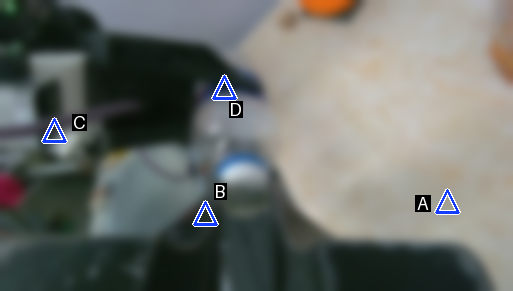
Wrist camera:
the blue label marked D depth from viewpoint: 21.6 cm.
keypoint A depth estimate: 27.1 cm.
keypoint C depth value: 14.0 cm.
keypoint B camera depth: 9.3 cm.
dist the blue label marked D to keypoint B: 14.3 cm.
